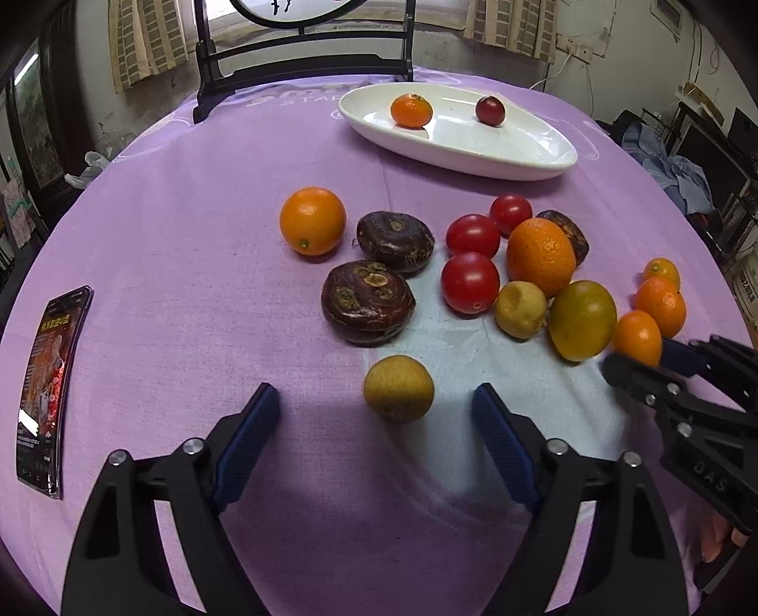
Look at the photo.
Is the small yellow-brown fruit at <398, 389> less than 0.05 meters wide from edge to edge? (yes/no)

Yes

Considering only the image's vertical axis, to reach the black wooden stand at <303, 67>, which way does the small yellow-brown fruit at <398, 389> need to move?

Up

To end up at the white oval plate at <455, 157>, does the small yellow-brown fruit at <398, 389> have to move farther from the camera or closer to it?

Farther

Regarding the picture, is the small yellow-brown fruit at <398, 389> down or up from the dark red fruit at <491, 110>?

Down

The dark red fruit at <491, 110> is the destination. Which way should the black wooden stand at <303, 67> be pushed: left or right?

Right

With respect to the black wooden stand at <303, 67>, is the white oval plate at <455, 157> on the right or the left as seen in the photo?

Right

